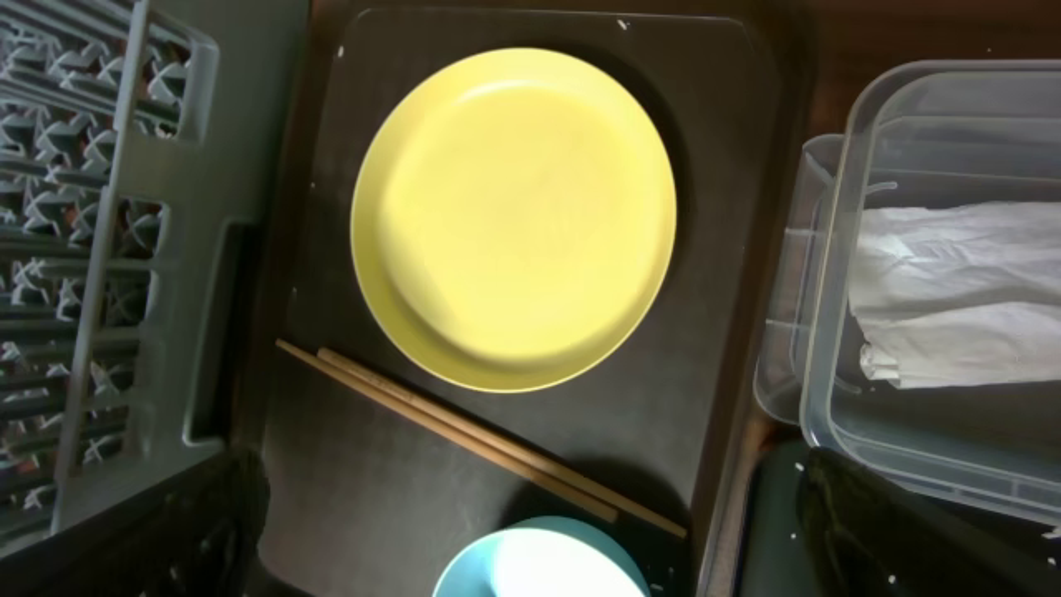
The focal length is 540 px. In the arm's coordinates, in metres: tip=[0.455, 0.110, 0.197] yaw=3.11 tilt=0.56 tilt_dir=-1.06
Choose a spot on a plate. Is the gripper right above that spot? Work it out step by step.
Plate: at (514, 216)
Where the gripper would land: (641, 378)
Error right in the picture ≈ -0.071 m
Error up in the picture ≈ 0.090 m
Picture right, in the arm's axes = (cos(yaw), sin(yaw)) = (cos(3.11), sin(3.11)) = (-1.000, 0.032)
Picture up, in the arm's axes = (-sin(yaw), cos(yaw)) = (-0.032, -1.000)
Move = error right * picture right + error up * picture up = -0.071 * (-1.000, 0.032) + 0.090 * (-0.032, -1.000) = (0.068, -0.092) m
New position = tip + move = (0.455, 0.110) + (0.068, -0.092) = (0.523, 0.018) m
Length of the move = sqrt(0.068^2 + (-0.092)^2) = 0.114 m
Lined up (within 0.02 m)? 0.114 >= 0.02, so no
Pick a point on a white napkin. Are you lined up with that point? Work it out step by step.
White napkin: at (955, 267)
Where the gripper would land: (641, 378)
Error right in the picture ≈ 0.136 m
Error up in the picture ≈ 0.055 m
Picture right, in the arm's axes = (cos(yaw), sin(yaw)) = (cos(3.11), sin(3.11)) = (-1.000, 0.032)
Picture up, in the arm's axes = (-sin(yaw), cos(yaw)) = (-0.032, -1.000)
Move = error right * picture right + error up * picture up = 0.136 * (-1.000, 0.032) + 0.055 * (-0.032, -1.000) = (-0.138, -0.051) m
New position = tip + move = (0.455, 0.110) + (-0.138, -0.051) = (0.317, 0.059) m
Length of the move = sqrt((-0.138)^2 + (-0.051)^2) = 0.147 m
Lined up (within 0.02 m)? 0.147 >= 0.02, so no
